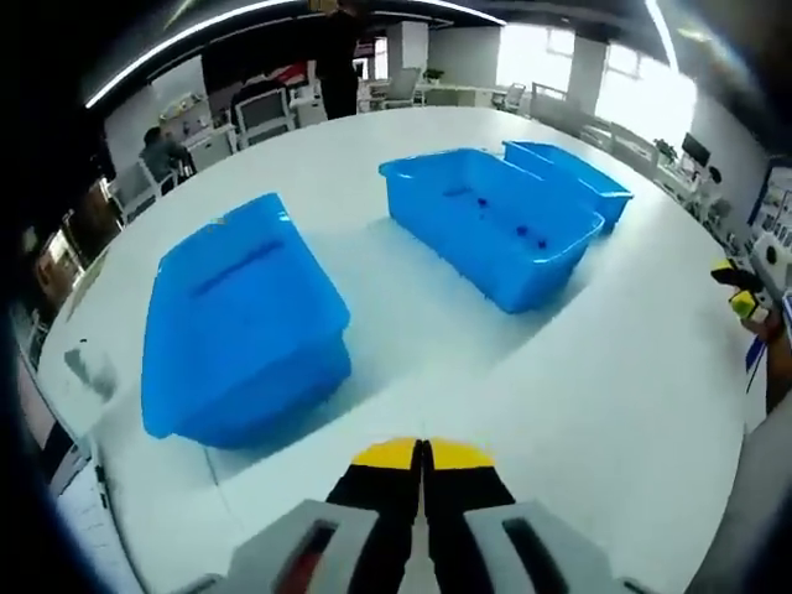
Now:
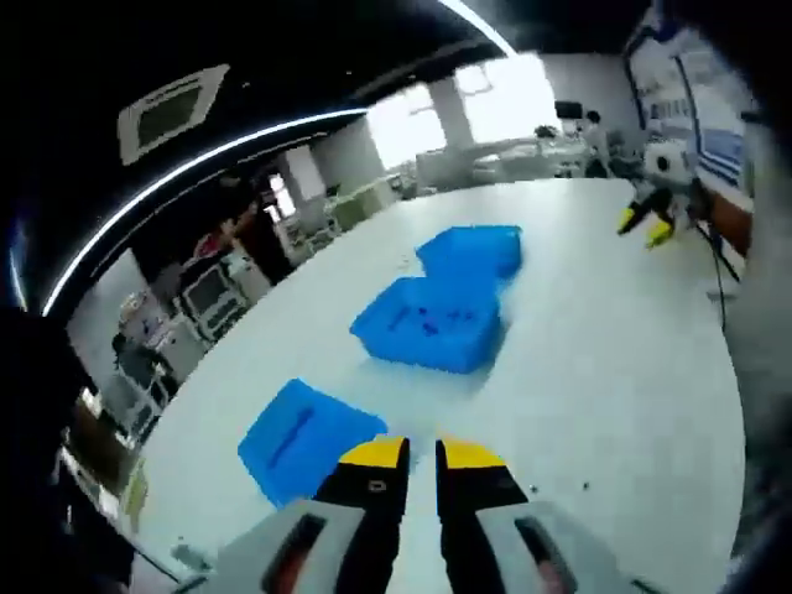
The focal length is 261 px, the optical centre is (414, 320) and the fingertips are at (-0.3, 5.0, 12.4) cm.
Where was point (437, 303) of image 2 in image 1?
[506, 205]
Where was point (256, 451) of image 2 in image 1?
[178, 271]
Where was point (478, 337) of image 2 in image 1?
[541, 275]
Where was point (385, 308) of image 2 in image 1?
[437, 169]
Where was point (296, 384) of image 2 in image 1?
[270, 201]
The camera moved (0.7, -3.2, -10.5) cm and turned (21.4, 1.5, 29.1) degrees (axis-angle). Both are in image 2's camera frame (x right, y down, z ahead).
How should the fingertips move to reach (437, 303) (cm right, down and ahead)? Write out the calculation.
In image 1: (506, 205)
Lens distortion: too large to triangulate
Estimated depth ≈ 37.8 cm
Right of the camera = (x - centre x) × depth / focal length = (437 - 414) × 37.8 / 261 = 3.3 cm
Down from the camera = (y - centre y) × depth / focal length = (303 - 320) × 37.8 / 261 = -2.5 cm
From the fingertips = (right, down, depth) - fingertips = (3.3, -2.5, 37.8) - (-0.3, 5.0, 12.4) = (3.6, -7.5, 25.4) cm
Would the fingertips close on that exact spot? no
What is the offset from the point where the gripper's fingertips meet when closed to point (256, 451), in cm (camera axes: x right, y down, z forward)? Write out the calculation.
In image 1: (178, 271)
Lens distortion: too large to triangulate
Estimated depth ≈ 24.2 cm
Right of the camera ≈ -18.9 cm
Down from the camera ≈ 15.6 cm
From the fingertips = (right, down, depth) - fingertips = (-18.9, 15.6, 24.2) - (-0.3, 5.0, 12.4) = (-18.6, 10.6, 11.8) cm
Would the fingertips close on that exact spot? no
